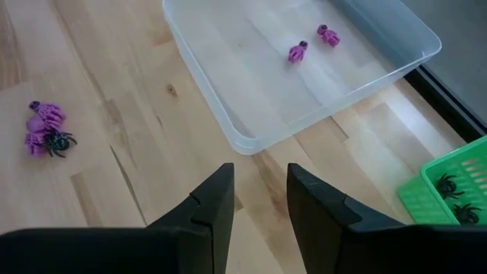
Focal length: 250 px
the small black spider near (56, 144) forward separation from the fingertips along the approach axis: 12 cm
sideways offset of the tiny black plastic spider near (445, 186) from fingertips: right by 21 cm
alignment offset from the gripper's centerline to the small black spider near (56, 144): left by 19 cm, then down by 3 cm
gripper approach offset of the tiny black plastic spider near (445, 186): 13 cm
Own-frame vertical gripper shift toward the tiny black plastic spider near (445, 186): down
